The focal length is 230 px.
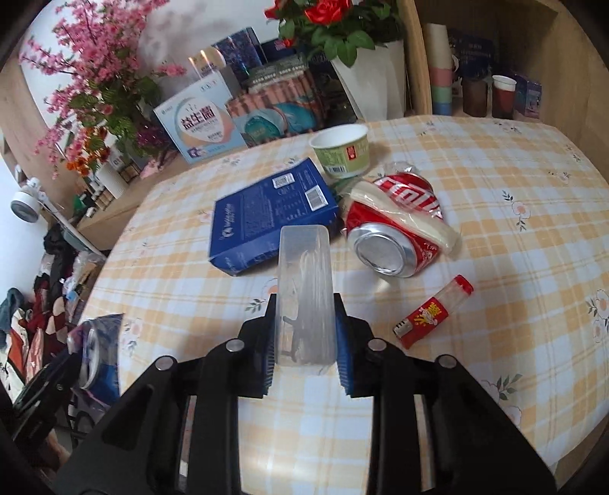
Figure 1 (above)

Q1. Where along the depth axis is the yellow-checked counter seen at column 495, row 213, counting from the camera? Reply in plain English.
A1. 21.2 cm or so.

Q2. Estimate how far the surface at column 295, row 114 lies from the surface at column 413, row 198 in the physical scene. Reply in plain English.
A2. Just about 36.3 cm.

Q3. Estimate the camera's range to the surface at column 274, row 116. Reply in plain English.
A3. Maybe 46.4 cm.

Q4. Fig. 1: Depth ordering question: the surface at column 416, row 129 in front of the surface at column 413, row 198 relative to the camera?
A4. No

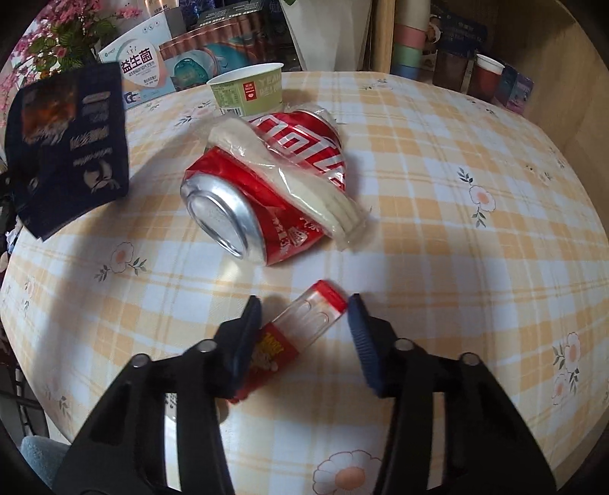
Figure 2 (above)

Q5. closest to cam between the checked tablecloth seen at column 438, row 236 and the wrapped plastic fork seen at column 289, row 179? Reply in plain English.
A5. The wrapped plastic fork is closest.

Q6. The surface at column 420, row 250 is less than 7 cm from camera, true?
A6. No

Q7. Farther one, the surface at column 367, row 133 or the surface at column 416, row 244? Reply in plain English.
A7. It's the surface at column 367, row 133.

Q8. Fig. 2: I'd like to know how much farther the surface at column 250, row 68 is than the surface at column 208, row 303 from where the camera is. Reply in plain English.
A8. 9.0 cm.

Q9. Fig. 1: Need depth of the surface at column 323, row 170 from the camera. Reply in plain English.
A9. 35.5 cm, roughly.

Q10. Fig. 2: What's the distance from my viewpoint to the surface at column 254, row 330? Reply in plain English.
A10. It's 9.7 cm away.

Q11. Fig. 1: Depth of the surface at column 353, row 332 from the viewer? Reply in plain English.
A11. Approximately 8.3 cm.

